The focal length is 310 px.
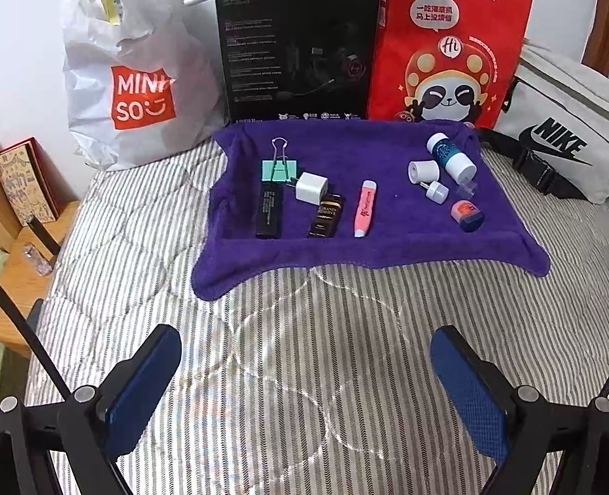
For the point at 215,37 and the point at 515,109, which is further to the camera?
the point at 515,109

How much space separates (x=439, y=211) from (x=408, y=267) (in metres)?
0.092

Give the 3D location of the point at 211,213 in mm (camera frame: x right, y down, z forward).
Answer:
(-94, -34, 306)

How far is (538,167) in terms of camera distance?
1.221 ft

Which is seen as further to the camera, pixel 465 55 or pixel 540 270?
pixel 465 55

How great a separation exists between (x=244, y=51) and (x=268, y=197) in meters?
0.206

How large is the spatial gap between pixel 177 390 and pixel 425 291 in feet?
0.818

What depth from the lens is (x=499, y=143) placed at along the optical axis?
1.393 feet

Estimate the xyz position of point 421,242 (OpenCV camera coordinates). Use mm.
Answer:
(113, -4, 284)

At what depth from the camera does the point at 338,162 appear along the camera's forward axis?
39.7 centimetres

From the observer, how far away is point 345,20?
32.0 centimetres

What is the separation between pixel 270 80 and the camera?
38.7cm

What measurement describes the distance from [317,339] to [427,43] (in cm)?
39.5

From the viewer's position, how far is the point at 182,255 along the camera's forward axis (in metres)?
0.319

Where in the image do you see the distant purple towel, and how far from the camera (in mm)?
(362, 212), 330 mm

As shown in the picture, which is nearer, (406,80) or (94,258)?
(94,258)

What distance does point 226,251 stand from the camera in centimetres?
27.8

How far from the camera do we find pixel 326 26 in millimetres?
327
